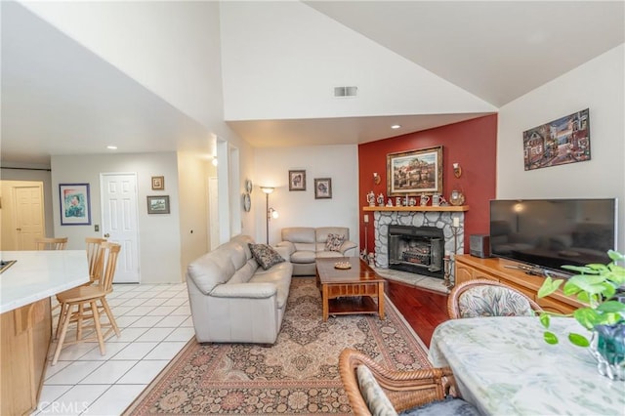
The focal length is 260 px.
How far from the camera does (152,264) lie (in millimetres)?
4746

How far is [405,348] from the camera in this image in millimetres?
2488

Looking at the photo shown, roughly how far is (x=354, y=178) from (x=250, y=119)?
2.82 m

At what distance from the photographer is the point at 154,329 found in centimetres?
300

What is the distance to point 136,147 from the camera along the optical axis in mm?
4289

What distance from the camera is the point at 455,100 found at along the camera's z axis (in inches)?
147

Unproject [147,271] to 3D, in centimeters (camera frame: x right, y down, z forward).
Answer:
(-298, 116, 475)

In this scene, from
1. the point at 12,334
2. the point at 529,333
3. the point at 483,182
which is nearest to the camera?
the point at 529,333

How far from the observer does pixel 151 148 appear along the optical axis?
440cm

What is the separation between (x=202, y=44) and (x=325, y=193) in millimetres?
3590

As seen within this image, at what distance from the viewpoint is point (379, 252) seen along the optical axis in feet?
17.6

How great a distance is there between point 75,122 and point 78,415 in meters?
2.76

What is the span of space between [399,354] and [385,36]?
387 centimetres

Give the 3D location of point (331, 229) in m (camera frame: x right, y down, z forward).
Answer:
(0.41, 0.48, 5.68)

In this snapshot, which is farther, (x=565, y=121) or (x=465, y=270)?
(x=465, y=270)

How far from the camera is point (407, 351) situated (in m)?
2.44

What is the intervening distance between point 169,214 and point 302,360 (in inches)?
145

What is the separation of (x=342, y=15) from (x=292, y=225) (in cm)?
400

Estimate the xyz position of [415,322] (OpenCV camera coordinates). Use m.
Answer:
(1.18, 1.32, 3.01)

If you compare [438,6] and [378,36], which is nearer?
[438,6]

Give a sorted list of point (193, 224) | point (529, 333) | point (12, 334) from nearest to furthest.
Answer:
point (529, 333) → point (12, 334) → point (193, 224)

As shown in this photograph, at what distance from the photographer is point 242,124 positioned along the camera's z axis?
415cm

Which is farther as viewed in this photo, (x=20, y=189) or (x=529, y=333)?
(x=20, y=189)
